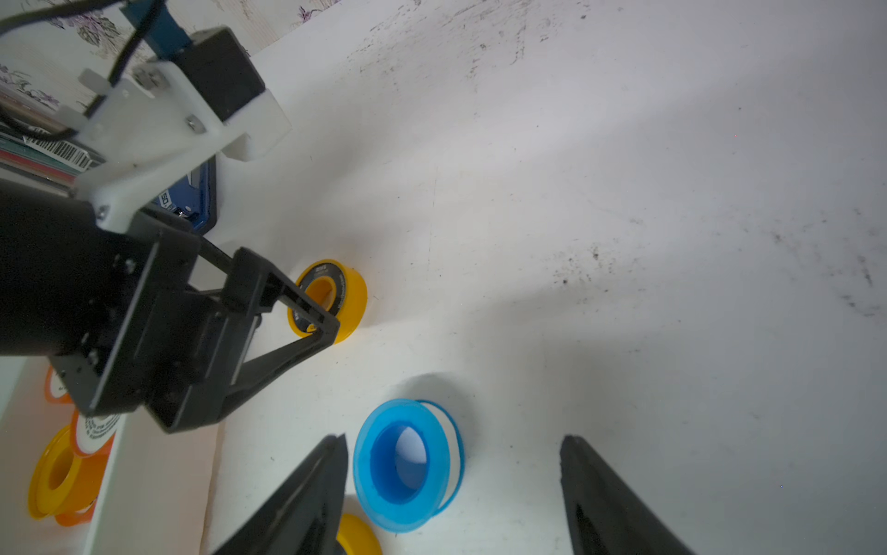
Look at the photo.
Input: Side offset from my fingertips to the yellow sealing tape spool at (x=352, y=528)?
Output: Looks like 2.0 in to the left.
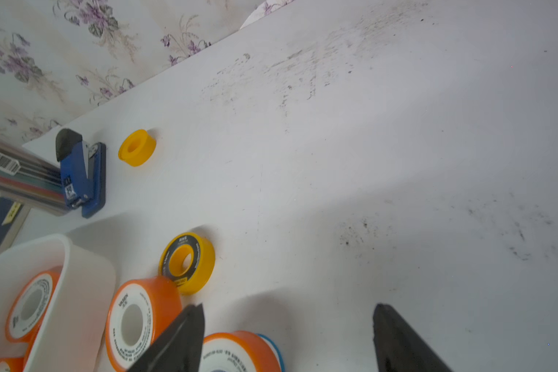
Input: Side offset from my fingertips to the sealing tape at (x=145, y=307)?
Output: Looks like 4.7 in to the left.
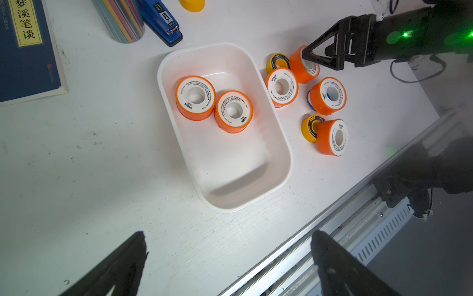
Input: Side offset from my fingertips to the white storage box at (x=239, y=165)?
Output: Looks like 0.4 in to the right.
